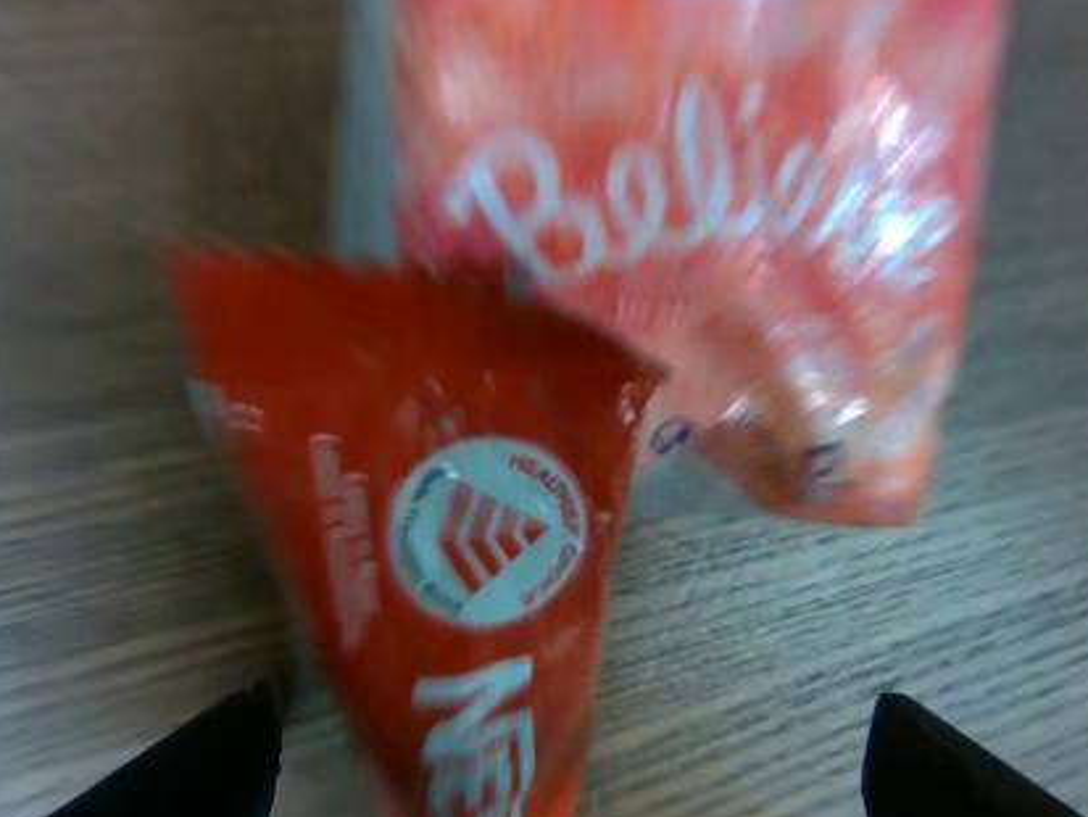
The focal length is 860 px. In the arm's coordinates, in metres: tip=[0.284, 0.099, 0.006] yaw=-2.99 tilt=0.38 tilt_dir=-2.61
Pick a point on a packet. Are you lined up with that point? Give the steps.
Packet: at (430, 409)
Going straight down, the gripper lands at: (569, 732)
Gap right in the image ≈ -0.018 m
Gap up in the image ≈ 0.043 m
Image right, in the arm's axes = (cos(yaw), sin(yaw)) = (cos(-2.99), sin(-2.99)) = (-0.989, -0.151)
Image up, in the arm's axes = (-sin(yaw), cos(yaw)) = (0.151, -0.989)
Move = gap right * image right + gap up * image up = -0.018 * (-0.989, -0.151) + 0.043 * (0.151, -0.989) = (0.024, -0.040) m
New position = tip + move = (0.284, 0.099) + (0.024, -0.040) = (0.308, 0.059) m
Distance to move = sqrt(0.024^2 + (-0.040)^2) = 0.047 m
Lined up (within 0.02 m)? 0.047 >= 0.02, so no
